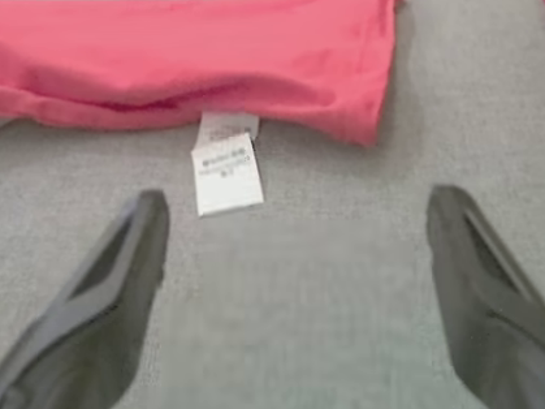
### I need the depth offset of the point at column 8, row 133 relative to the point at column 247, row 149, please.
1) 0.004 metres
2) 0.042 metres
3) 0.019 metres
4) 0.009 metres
2)

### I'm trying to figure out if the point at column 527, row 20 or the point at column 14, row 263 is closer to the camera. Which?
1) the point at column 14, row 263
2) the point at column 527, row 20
1)

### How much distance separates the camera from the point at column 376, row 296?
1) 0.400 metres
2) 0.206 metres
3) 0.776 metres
2)

